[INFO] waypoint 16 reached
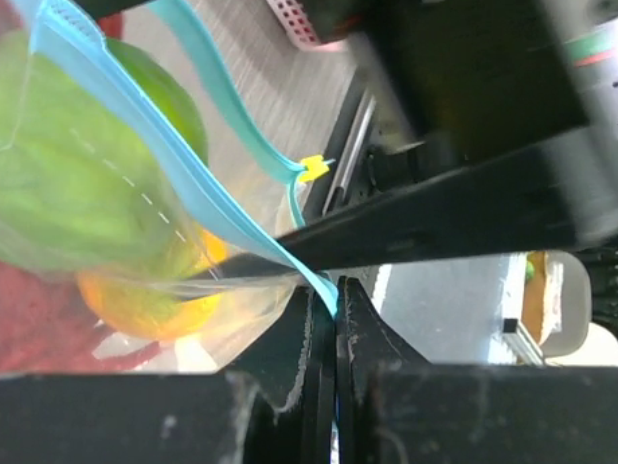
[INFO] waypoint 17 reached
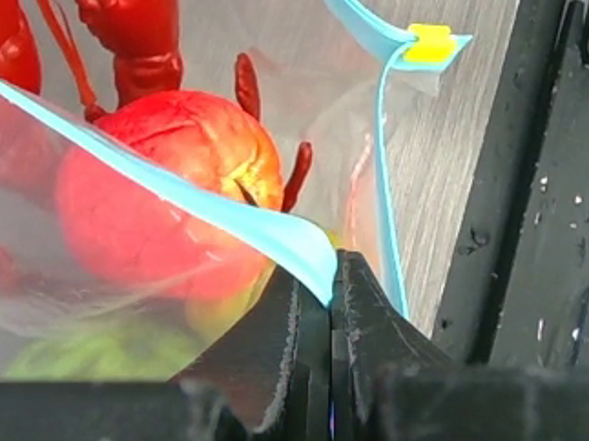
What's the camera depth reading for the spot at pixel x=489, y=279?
around 449 mm

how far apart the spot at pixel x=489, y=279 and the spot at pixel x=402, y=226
around 73 mm

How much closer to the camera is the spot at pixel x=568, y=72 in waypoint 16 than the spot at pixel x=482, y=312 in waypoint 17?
349 mm

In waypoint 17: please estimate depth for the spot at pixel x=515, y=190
around 458 mm

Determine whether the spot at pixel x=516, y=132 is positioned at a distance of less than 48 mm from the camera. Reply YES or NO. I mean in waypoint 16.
NO

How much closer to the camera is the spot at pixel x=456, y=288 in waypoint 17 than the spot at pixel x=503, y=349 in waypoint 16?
494 mm

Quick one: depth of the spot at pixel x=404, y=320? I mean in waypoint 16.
around 682 mm

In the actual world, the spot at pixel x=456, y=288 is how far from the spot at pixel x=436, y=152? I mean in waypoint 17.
around 85 mm

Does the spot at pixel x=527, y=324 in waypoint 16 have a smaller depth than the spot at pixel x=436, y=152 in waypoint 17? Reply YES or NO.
NO

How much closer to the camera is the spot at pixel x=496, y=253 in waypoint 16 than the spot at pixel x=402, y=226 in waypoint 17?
310 mm

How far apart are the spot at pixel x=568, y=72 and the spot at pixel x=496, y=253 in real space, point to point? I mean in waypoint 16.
around 40 mm

